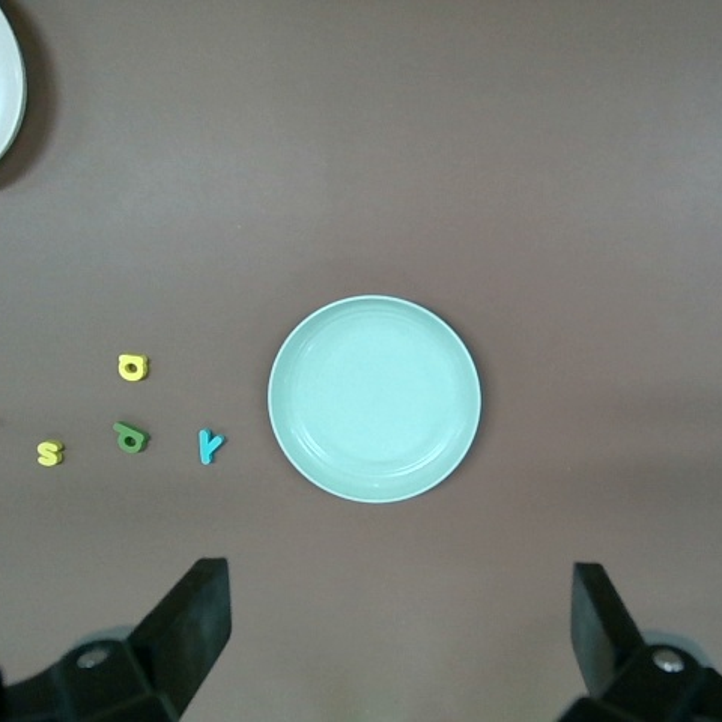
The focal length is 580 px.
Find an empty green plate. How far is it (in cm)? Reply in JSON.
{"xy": [375, 399], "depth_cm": 56.5}
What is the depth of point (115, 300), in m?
0.555
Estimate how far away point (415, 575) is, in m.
0.600
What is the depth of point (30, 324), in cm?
56.0
